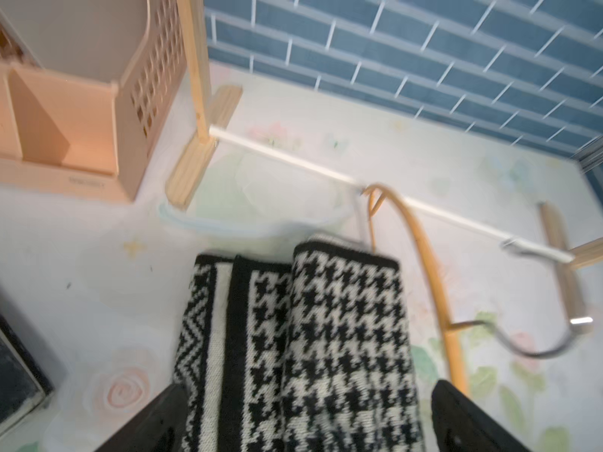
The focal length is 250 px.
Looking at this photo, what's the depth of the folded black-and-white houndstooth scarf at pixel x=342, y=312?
253 millimeters
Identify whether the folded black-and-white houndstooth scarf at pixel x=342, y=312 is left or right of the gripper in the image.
Right
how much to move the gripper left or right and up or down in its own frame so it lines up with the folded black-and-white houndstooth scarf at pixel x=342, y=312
Right: 35 millimeters / down: 85 millimeters
